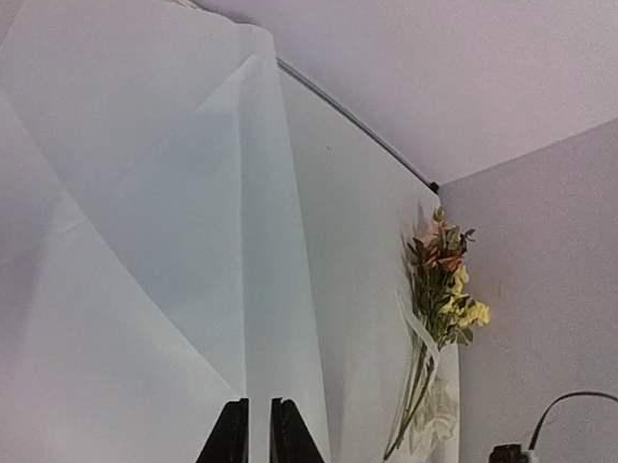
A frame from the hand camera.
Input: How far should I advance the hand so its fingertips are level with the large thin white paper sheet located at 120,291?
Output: Approx. 0.166 m.
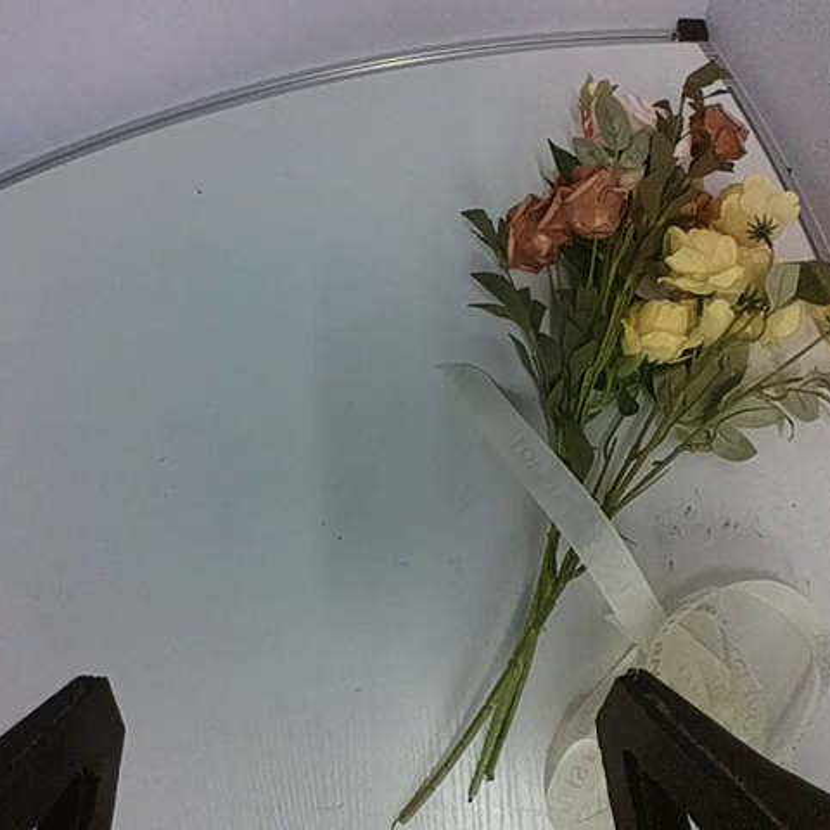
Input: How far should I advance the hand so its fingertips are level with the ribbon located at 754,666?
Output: Approx. 0.111 m.
